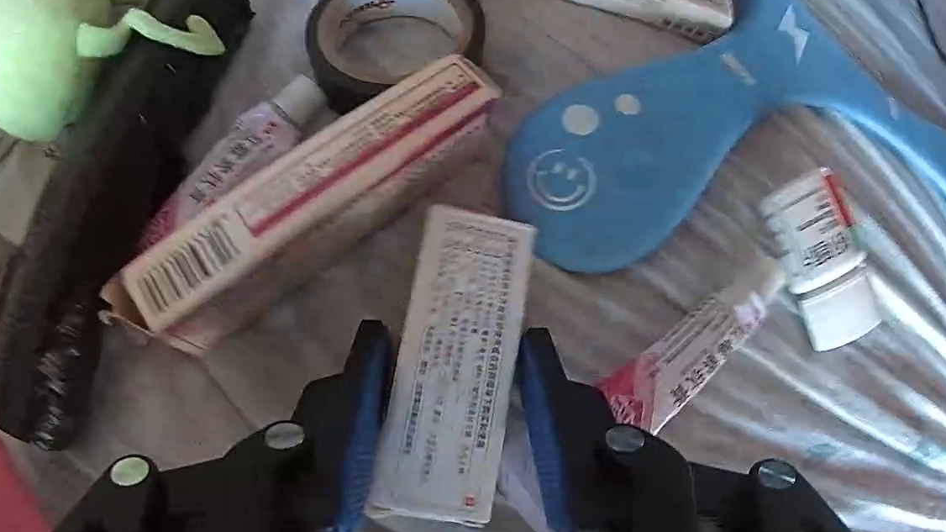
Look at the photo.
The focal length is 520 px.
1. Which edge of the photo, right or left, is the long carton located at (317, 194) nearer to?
left
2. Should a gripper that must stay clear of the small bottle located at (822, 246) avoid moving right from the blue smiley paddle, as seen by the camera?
yes
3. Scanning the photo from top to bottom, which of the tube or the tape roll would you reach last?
the tube
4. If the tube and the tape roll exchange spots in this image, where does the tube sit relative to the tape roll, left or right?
left
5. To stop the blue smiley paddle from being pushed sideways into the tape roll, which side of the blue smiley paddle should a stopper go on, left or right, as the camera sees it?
left
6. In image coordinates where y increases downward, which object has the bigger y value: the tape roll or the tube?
the tube
